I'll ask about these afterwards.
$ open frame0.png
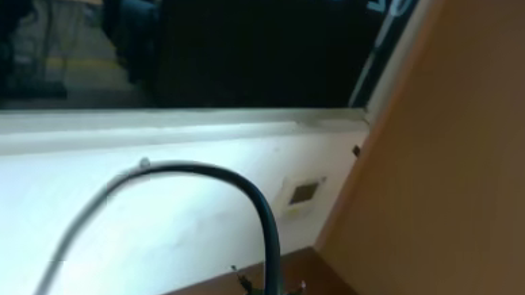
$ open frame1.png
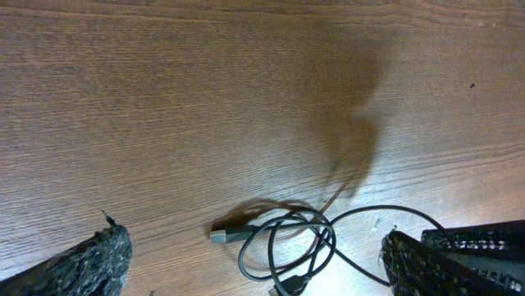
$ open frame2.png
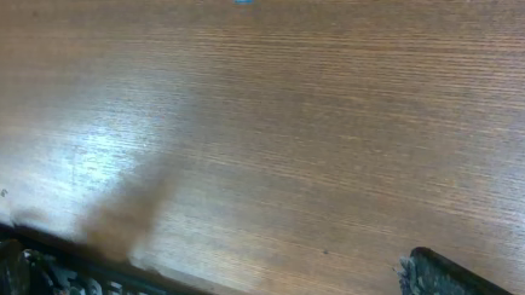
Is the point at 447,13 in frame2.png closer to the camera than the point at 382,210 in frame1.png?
yes

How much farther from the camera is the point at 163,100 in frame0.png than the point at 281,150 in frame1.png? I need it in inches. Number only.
18.7

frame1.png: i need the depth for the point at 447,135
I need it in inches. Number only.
11.8

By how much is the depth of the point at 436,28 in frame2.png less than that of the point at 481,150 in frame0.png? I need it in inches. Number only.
23.4

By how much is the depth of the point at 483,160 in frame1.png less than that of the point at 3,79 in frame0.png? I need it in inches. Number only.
7.7

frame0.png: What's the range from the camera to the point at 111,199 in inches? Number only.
25.7

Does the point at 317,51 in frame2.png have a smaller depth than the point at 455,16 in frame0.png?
yes

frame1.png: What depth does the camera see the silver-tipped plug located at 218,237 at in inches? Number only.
8.8

